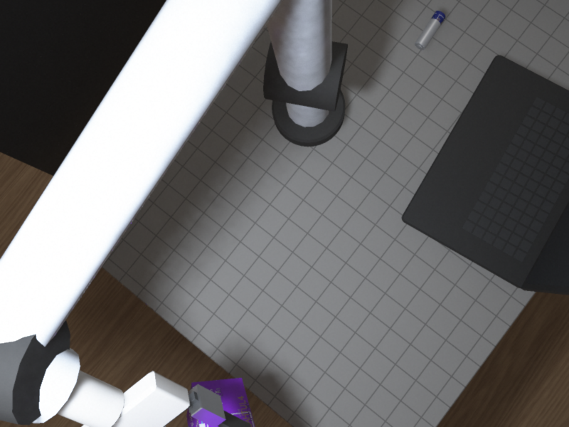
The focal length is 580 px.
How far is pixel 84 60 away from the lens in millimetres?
1453

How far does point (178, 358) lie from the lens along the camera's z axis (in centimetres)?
160.7

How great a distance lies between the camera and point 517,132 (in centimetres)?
98.2

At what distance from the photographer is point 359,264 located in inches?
38.61

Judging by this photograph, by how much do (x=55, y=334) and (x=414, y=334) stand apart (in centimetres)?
61.5

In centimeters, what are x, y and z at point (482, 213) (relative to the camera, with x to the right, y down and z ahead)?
(33.2, -0.1, 96.8)

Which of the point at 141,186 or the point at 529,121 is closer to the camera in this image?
the point at 141,186

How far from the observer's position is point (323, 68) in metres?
0.746

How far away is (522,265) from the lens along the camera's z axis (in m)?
0.951

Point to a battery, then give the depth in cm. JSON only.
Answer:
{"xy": [429, 30], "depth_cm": 101.0}

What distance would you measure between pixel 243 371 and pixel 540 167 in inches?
23.82

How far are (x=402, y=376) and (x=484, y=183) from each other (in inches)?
13.84

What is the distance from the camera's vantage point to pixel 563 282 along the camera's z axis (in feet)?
2.696

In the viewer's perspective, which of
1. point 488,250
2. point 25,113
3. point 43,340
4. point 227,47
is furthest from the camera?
point 25,113

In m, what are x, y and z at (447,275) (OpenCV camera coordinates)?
(0.273, 0.104, 0.969)

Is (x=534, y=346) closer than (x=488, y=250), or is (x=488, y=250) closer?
(x=488, y=250)

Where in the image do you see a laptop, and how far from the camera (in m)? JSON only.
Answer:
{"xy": [504, 181], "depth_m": 0.972}

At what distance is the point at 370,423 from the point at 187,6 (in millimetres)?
745

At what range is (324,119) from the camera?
38.77 inches
